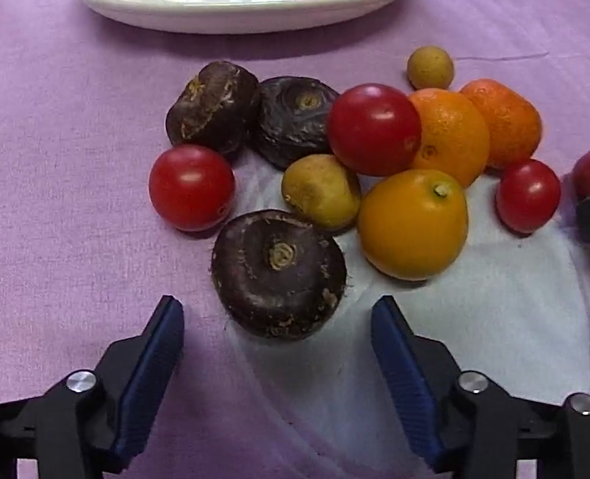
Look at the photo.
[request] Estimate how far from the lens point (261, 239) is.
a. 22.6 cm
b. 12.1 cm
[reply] b.
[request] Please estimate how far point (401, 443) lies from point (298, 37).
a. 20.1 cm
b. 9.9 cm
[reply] a.
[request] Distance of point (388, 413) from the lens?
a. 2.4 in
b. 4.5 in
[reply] b.
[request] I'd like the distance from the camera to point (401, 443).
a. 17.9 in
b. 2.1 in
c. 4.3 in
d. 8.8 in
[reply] c.
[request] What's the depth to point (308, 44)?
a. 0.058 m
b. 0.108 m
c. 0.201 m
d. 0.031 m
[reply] c.
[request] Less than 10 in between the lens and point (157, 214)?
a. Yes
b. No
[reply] a.
